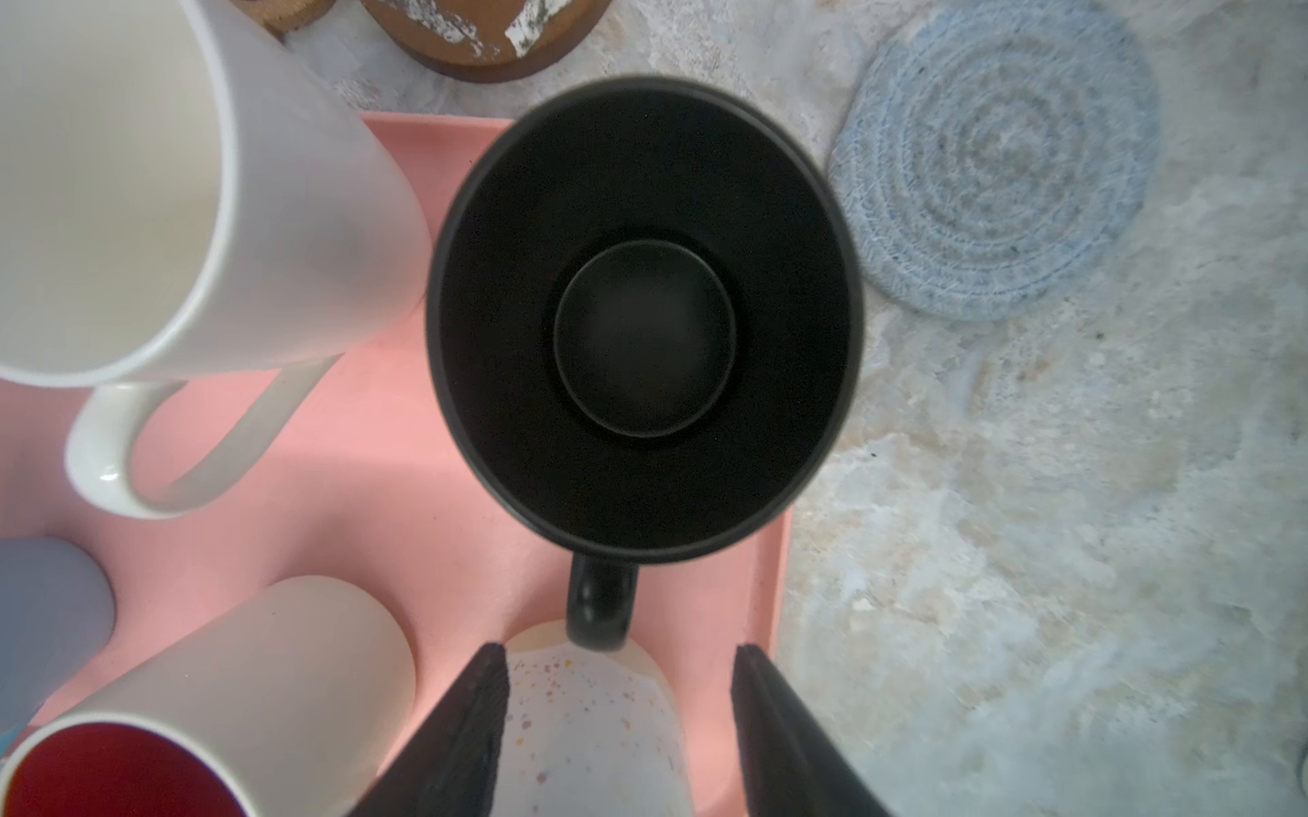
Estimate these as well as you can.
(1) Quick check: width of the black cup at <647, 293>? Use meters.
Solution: 0.08 m
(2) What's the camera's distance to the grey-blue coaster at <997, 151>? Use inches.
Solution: 7 in
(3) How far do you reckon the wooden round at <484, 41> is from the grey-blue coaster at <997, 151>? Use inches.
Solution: 8 in
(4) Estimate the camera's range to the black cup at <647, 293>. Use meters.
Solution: 0.18 m
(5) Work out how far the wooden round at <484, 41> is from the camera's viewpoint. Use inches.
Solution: 7 in
